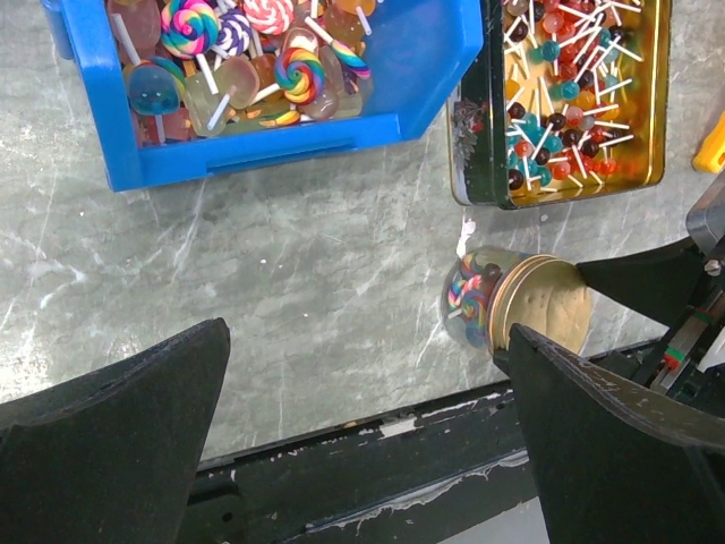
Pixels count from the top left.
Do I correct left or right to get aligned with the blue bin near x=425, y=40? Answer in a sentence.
To reach the blue bin, the hand has to go right.

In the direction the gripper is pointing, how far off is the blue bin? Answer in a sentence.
The approach-axis offset between the TCP and the blue bin is 5.6 in.

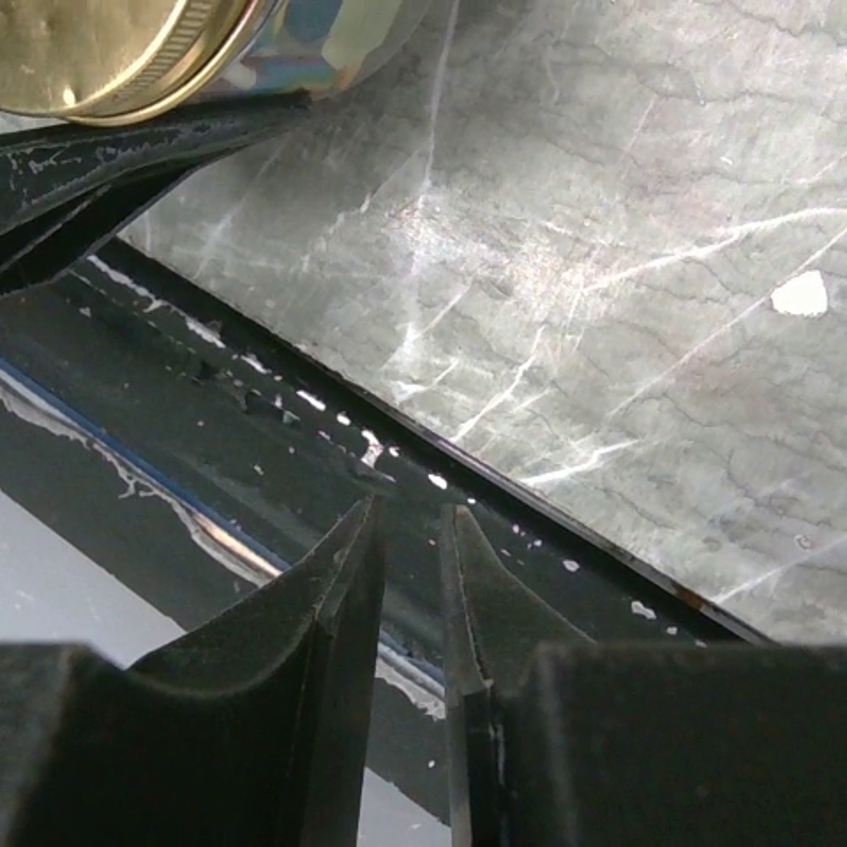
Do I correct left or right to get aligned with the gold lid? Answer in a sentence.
To reach the gold lid, the hand has to go left.

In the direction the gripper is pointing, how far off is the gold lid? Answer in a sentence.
The approach-axis offset between the TCP and the gold lid is 1.2 in.

